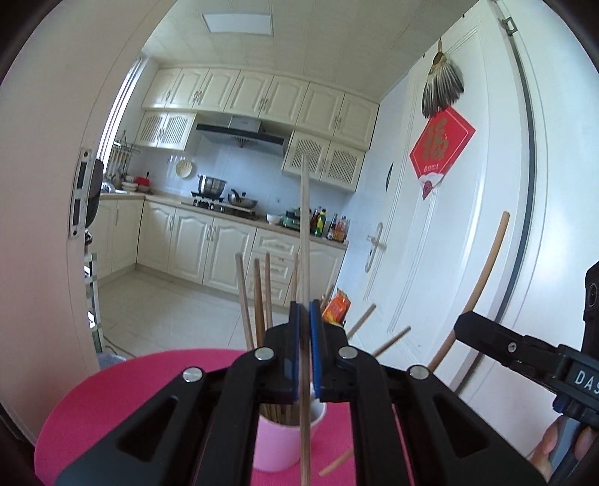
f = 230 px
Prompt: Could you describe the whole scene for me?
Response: A black gripper reaches over a bright pink round surface, holding a thin stick above a container with more sticks in it. Beyond an open doorway is a kitchen with cream cabinets, a stove with pots on it and a range hood. A white door on the right has a red decoration and a small brush hanging on it.

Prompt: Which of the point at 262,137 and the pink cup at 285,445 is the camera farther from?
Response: The point at 262,137

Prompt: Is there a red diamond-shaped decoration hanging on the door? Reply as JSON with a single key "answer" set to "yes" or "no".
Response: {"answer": "yes"}

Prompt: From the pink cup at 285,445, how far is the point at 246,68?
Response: Approx. 2.67 meters

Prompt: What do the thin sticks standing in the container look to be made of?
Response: Wood

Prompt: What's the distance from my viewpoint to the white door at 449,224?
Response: Approx. 0.55 meters

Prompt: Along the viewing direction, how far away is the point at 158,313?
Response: Approx. 1.47 meters

